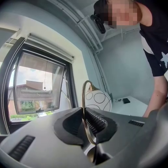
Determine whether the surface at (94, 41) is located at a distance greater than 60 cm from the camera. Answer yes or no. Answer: Yes
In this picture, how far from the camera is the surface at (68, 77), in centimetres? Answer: 68.4 cm from the camera.
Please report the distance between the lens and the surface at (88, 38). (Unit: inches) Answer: About 46.9 in from the camera.
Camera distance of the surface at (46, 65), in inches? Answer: It's roughly 21.3 in from the lens.
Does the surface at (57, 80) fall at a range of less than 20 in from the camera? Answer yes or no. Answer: No
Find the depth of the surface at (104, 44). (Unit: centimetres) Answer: Estimated at 174.0 cm.
